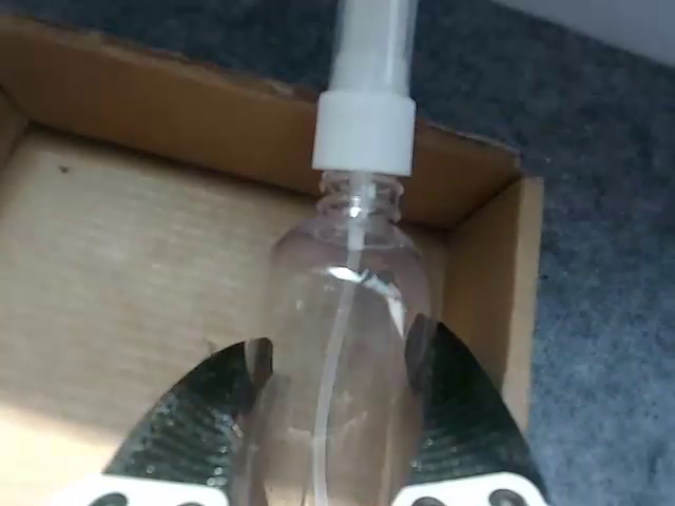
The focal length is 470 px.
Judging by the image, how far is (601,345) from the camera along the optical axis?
0.15 meters

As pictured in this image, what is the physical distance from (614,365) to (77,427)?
0.16 meters

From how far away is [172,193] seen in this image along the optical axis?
14.6 cm

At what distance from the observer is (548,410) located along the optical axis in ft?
0.47

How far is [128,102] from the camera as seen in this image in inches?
5.04

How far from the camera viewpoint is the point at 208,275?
5.48 inches

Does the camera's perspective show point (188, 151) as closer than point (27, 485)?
No

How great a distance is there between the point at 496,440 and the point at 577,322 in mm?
83

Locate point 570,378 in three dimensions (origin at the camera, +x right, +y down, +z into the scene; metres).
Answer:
(0.068, 0.039, 0.147)

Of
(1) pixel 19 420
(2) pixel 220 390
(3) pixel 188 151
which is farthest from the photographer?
(3) pixel 188 151

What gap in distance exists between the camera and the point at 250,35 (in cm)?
16.9

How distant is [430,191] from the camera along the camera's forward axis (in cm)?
13.5

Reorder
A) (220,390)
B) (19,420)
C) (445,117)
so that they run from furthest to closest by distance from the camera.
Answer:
(445,117) → (19,420) → (220,390)

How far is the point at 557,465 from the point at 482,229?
7.2 cm

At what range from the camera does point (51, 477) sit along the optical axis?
0.12m

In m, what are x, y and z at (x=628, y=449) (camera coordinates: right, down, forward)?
(0.083, 0.059, 0.142)

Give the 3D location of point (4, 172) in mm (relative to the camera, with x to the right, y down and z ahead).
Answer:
(-101, -24, 140)

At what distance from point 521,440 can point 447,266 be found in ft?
0.23

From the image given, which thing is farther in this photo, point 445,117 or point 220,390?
point 445,117

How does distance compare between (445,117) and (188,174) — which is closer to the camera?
(188,174)

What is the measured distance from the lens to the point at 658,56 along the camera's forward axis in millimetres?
193

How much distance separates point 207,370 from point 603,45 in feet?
0.64

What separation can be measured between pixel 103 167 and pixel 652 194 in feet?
0.61
